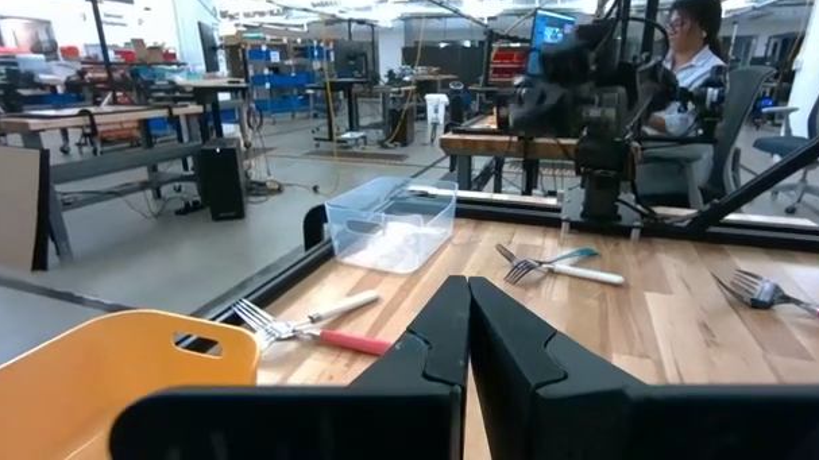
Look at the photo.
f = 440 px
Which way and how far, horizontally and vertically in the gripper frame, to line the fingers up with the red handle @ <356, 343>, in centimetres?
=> left 8 cm and down 19 cm
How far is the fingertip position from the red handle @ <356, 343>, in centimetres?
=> 33 cm
